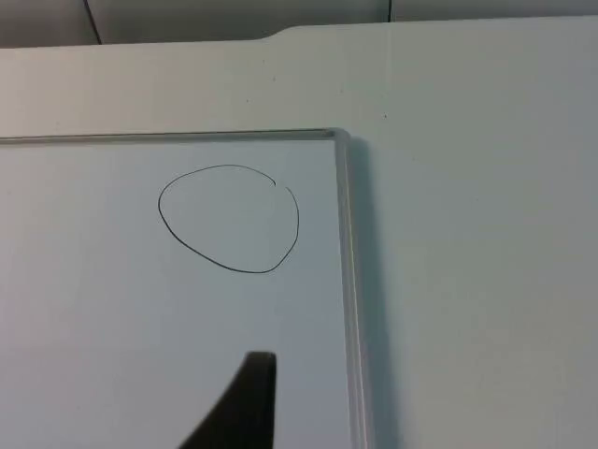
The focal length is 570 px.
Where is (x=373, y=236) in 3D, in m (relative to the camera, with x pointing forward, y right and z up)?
(0.507, 0.067, 0.004)

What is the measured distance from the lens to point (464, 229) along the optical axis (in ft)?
1.67

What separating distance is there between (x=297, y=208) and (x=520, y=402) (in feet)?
0.80

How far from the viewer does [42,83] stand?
0.68 metres

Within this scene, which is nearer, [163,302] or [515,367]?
[515,367]

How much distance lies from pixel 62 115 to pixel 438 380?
0.49m

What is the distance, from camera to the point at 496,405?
39.9cm

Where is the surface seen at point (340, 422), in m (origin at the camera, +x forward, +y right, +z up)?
(0.392, 0.029, -0.124)

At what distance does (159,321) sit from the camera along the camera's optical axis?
448 mm

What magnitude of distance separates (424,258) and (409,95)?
9.23 inches

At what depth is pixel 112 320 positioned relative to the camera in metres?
0.45

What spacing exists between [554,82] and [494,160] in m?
0.16

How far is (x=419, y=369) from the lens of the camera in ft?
1.38

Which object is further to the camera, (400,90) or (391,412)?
(400,90)

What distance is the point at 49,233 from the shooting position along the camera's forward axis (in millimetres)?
514

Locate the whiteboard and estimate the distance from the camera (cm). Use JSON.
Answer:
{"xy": [113, 355], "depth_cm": 43.0}

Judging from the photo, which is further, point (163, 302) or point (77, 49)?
point (77, 49)

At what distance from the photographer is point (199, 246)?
49.5 cm
